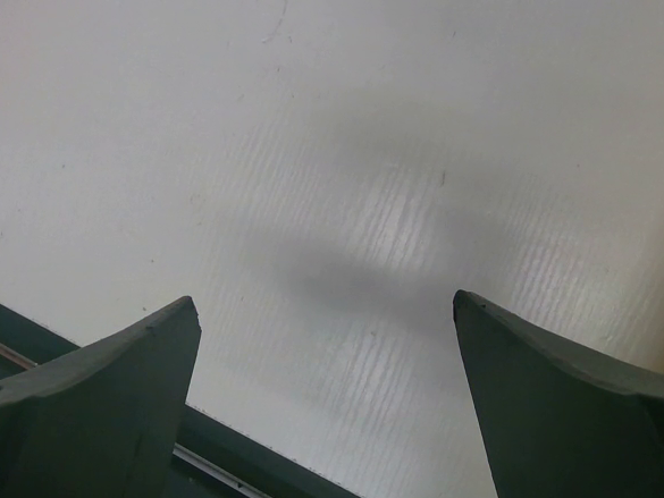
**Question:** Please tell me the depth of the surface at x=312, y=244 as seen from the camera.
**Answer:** In camera coordinates, the surface at x=312, y=244 has a depth of 233 mm.

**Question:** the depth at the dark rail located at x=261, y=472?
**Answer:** The dark rail located at x=261, y=472 has a depth from the camera of 248 mm.

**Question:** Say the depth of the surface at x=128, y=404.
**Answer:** The surface at x=128, y=404 lies at roughly 96 mm from the camera.

